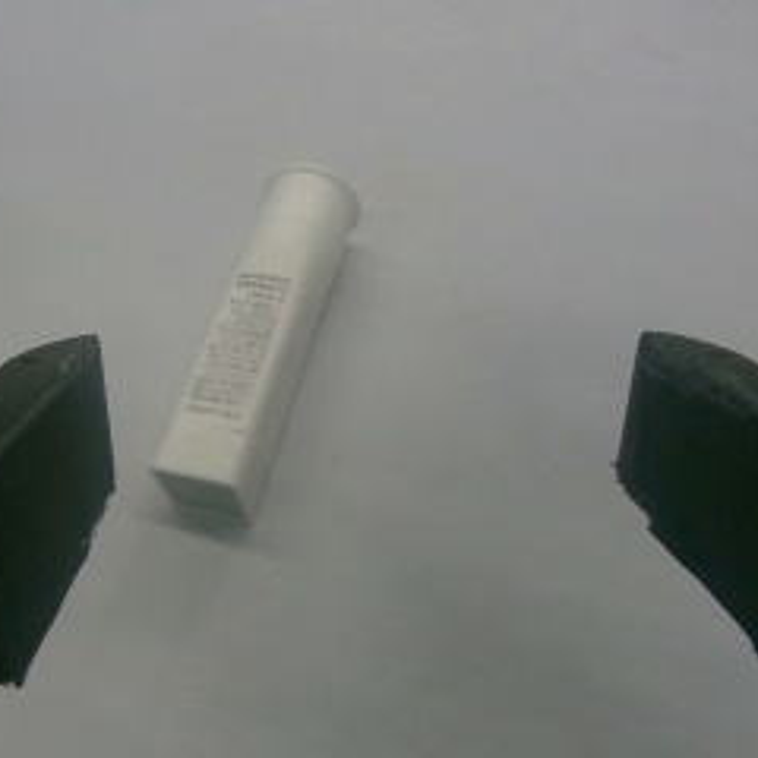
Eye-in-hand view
Operator: How wide does the hand have to open to take the white tube located at [219, 446]? Report lengths in metres.
Robot: 0.021 m.
Operator: What's the distance from my viewpoint to the white tube located at [219, 446]?
1. 0.212 m
2. 0.090 m
3. 0.138 m
4. 0.325 m
Robot: 3
